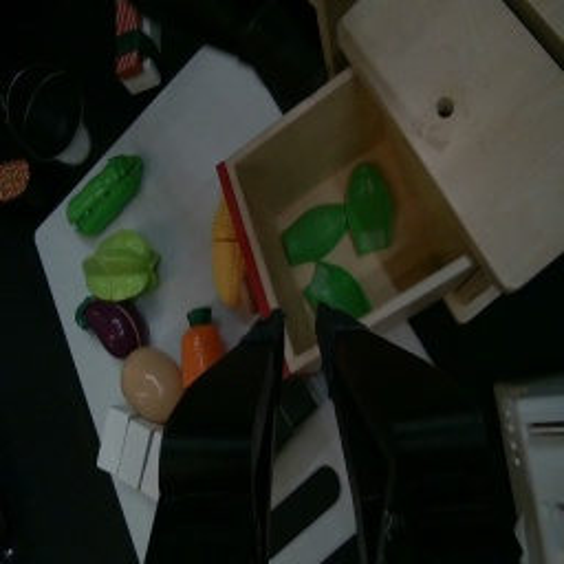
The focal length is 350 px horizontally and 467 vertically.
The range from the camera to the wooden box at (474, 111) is 0.180 meters.
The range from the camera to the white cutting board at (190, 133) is 0.363 meters.
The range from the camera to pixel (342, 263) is 0.290 meters.
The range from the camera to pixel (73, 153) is 0.384 meters.
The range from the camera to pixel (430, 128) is 0.185 meters.
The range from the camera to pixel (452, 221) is 0.187 meters.
